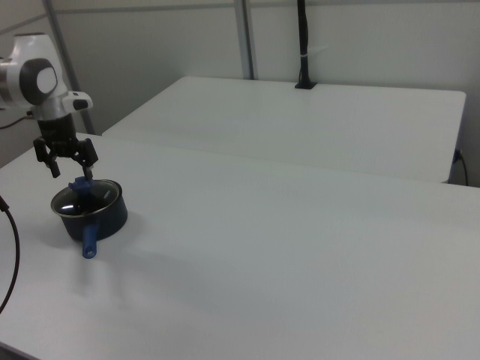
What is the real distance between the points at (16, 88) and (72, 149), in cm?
22.6
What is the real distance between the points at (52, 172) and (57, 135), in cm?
13.1
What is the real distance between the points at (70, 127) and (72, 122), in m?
0.013
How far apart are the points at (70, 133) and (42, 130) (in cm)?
6.0
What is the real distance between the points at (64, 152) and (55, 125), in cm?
7.5
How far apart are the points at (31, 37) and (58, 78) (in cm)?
9.9
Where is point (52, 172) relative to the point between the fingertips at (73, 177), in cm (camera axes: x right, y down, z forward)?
-4.8, -1.3, -0.5
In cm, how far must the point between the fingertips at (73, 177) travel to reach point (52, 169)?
5.3
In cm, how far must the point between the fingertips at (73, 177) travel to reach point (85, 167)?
6.2
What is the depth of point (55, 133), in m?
1.032
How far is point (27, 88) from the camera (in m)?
0.882
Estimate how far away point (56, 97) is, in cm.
99.6
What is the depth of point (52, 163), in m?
1.120
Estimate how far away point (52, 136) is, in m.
1.035
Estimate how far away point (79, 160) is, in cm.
108.2
